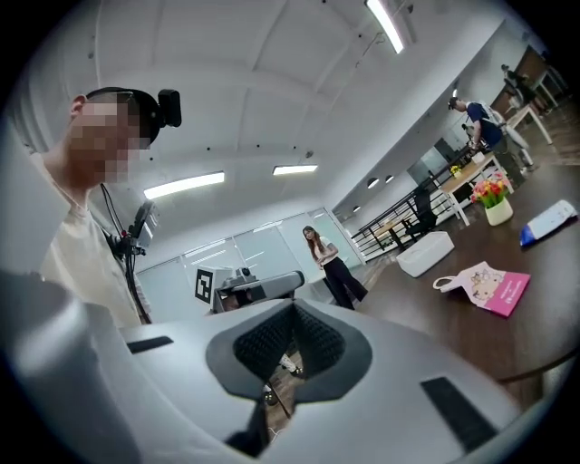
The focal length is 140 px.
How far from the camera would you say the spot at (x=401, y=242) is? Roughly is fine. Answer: Approx. 9 ft
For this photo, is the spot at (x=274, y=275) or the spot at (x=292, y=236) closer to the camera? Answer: The spot at (x=274, y=275)
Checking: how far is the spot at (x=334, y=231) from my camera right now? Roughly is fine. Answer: Approx. 15 ft
